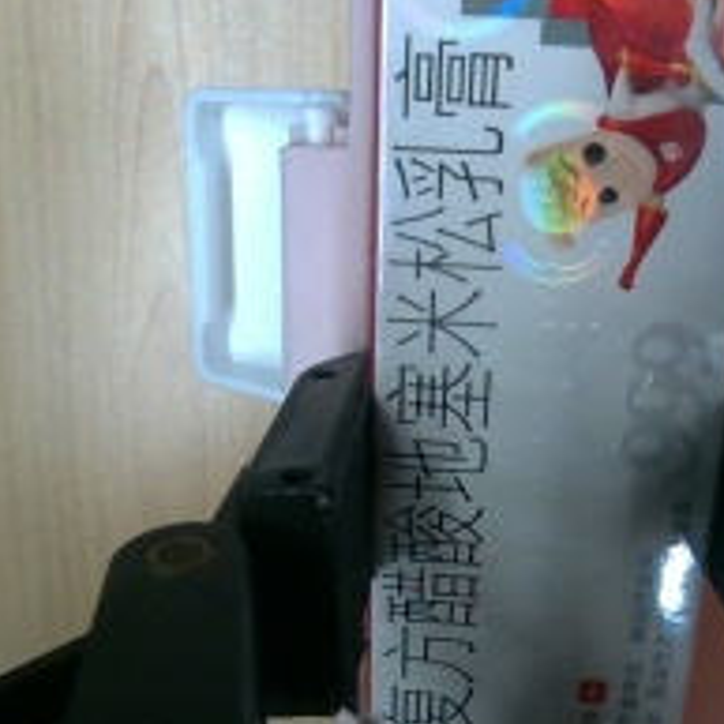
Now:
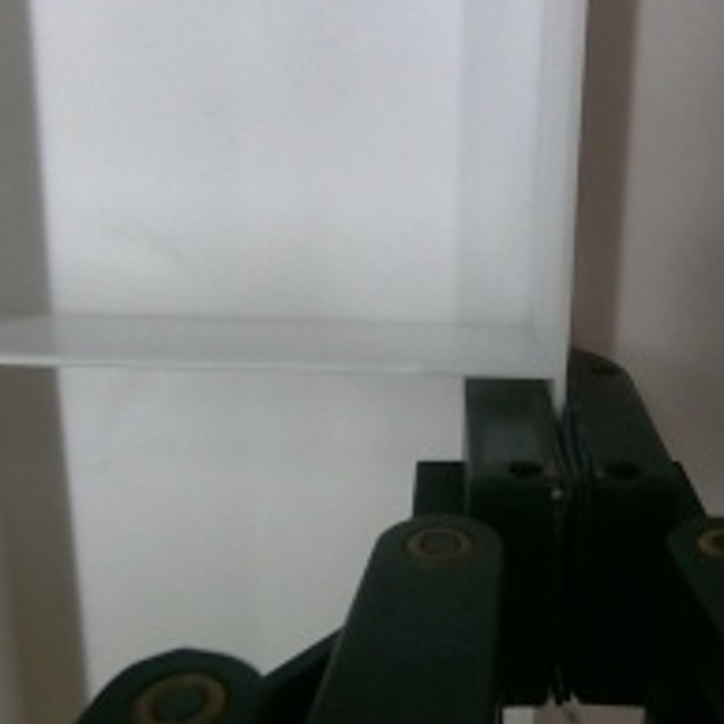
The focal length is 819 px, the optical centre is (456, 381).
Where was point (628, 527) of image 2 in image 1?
on the gripper
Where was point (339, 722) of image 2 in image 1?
on the gripper
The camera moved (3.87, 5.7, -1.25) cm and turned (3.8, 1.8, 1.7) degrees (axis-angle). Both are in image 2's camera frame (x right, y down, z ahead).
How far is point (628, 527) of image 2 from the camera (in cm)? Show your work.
Match in image 1: it moves with the camera, so can't triangulate
Estimated depth ≈ 8.4 cm
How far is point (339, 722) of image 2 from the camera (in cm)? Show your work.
Match in image 1: it moves with the camera, so can't triangulate
Estimated depth ≈ 5.5 cm
